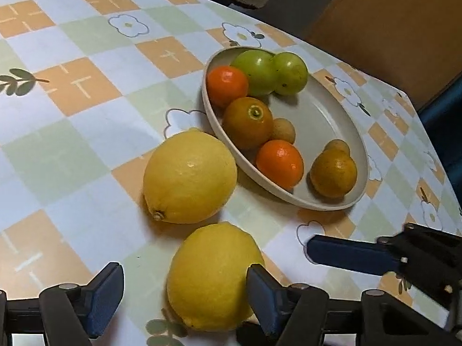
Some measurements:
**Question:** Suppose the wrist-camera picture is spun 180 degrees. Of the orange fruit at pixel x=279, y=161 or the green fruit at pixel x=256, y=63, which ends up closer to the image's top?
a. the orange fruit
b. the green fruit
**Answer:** a. the orange fruit

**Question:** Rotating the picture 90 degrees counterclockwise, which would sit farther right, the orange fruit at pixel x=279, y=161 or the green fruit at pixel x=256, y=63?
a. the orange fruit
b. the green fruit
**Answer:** a. the orange fruit

